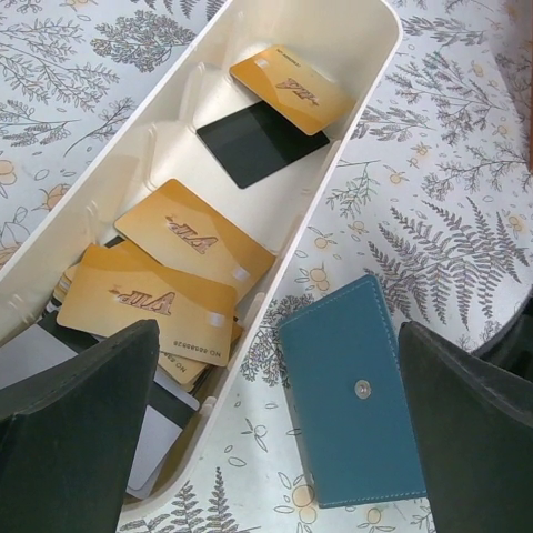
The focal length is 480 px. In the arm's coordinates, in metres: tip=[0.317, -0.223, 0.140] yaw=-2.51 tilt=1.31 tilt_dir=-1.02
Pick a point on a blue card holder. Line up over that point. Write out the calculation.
Blue card holder: at (338, 333)
Spot straight below the gripper: (243, 369)
Offset right in the image: about 0.052 m
Offset up in the image: about 0.025 m
Image right, in the arm's axes = (cos(yaw), sin(yaw)) = (cos(-2.51), sin(-2.51)) = (-0.807, -0.590)
Image up, in the arm's axes = (-sin(yaw), cos(yaw)) = (0.590, -0.807)
Move = offset right * image right + offset up * image up = 0.052 * (-0.807, -0.590) + 0.025 * (0.590, -0.807) = (-0.027, -0.051) m
Goal = tip + move = (0.317, -0.223) + (-0.027, -0.051) = (0.290, -0.274) m
Length of the move = sqrt((-0.027)^2 + (-0.051)^2) = 0.058 m
Already lined up (within 0.02 m)? 0.058 >= 0.02, so no
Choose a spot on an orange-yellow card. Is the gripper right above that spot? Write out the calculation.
Orange-yellow card: at (305, 97)
Spot straight below the gripper: (243, 369)
Offset right in the image: about 0.049 m
Offset up in the image: about 0.212 m
Image right, in the arm's axes = (cos(yaw), sin(yaw)) = (cos(-2.51), sin(-2.51)) = (-0.807, -0.590)
Image up, in the arm's axes = (-sin(yaw), cos(yaw)) = (0.590, -0.807)
Move = offset right * image right + offset up * image up = 0.049 * (-0.807, -0.590) + 0.212 * (0.590, -0.807) = (0.086, -0.200) m
Goal = tip + move = (0.317, -0.223) + (0.086, -0.200) = (0.403, -0.423) m
Length of the move = sqrt(0.086^2 + (-0.200)^2) = 0.218 m
Lined up (within 0.02 m)? 0.218 >= 0.02, so no
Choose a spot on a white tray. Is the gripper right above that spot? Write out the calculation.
White tray: at (341, 33)
Spot straight below the gripper: (243, 369)
Offset right in the image: about 0.068 m
Offset up in the image: about 0.252 m
Image right, in the arm's axes = (cos(yaw), sin(yaw)) = (cos(-2.51), sin(-2.51)) = (-0.807, -0.590)
Image up, in the arm's axes = (-sin(yaw), cos(yaw)) = (0.590, -0.807)
Move = offset right * image right + offset up * image up = 0.068 * (-0.807, -0.590) + 0.252 * (0.590, -0.807) = (0.094, -0.243) m
Goal = tip + move = (0.317, -0.223) + (0.094, -0.243) = (0.411, -0.466) m
Length of the move = sqrt(0.094^2 + (-0.243)^2) = 0.261 m
Lined up (within 0.02 m)? 0.261 >= 0.02, so no
